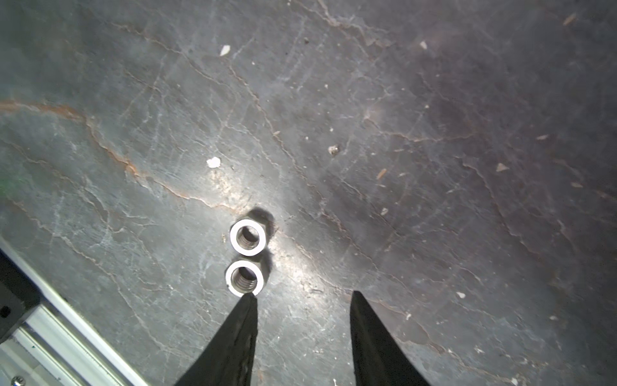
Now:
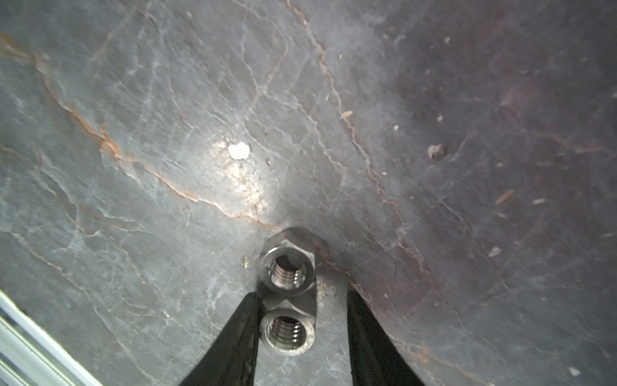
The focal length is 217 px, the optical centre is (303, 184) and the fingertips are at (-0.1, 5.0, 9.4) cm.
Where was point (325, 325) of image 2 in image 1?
[283, 280]
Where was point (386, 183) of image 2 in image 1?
[307, 173]
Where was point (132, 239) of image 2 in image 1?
[146, 231]
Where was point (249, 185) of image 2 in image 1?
[222, 183]
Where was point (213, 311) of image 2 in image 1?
[204, 280]
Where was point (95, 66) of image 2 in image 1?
[123, 120]
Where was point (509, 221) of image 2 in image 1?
[387, 189]
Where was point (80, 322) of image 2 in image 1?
[107, 302]
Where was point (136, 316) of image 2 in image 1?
[148, 292]
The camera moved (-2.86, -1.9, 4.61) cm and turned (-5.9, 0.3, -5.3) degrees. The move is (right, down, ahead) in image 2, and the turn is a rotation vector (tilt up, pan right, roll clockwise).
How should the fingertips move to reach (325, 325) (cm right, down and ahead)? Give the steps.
Same point in image 1: (283, 280)
Lens distortion: small
With the camera's turn undone = (283, 280) rotated by (5.9, -0.3, 5.3) degrees = (275, 252)
Disparity in y = 252 − 325 = -73 px
Pixels from centre = 252 − 184 = 68 px
Depth = (focal length × move down − pixels from centre × move ahead) / disparity = (217 × (-1.9) − 68 × 4.61) / (-73) = (-412.3 − 313.48) / (-73) = -725.78 / (-73) = 9.9 cm
Right of the camera ≈ 1.0 cm
Down from the camera ≈ 6.0 cm
Offset = (right, down, depth) − fingertips = (1.0, 6.0, 9.9) − (-0.1, 5.0, 9.4) = (1.1, 1.0, 0.5) cm
Is that point where the fingertips would close? maybe
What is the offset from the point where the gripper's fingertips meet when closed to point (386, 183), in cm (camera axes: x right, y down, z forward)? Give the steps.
Same point in image 1: (307, 173)
Lens distortion: small
With the camera's turn undone = (307, 173) rotated by (5.9, -0.3, 5.3) degrees = (308, 151)
Disparity in x = 308 − 386 = -78 px
Pixels from centre = 308 − 303 = 5 px
Depth = (focal length × move right − pixels from centre × move ahead) / disparity = (217 × (-2.86) − 5 × 4.61) / (-78) = (-620.62 − 23.05) / (-78) = -643.67 / (-78) = 8.3 cm
Right of the camera = (x − centre x) × depth / focal length = (386 − 303) × 8.3 / 217 = 3.2 cm
Down from the camera = (y − centre y) × depth / focal length = (183 − 184) × 8.3 / 217 = 0.0 cm
Offset = (right, down, depth) − fingertips = (3.2, 0.0, 8.3) − (-0.1, 5.0, 9.4) = (3.3, -5.0, -1.1) cm
Is that point where the fingertips would close? no
